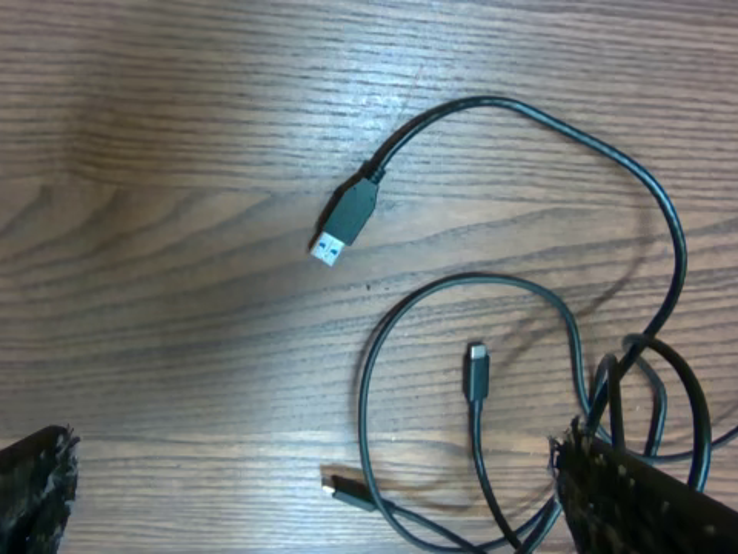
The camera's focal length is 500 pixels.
Which sits further from the lens, the spot at [704, 317] or the spot at [286, 45]?

The spot at [704, 317] is more distant.

If I drew a straight line from the spot at [114, 374] to the spot at [529, 111], how long would it be, in cm?

Around 22.0 cm, point to point.

Depth to the spot at [529, 111], please. Answer in cm.

It's 22.2 cm away.

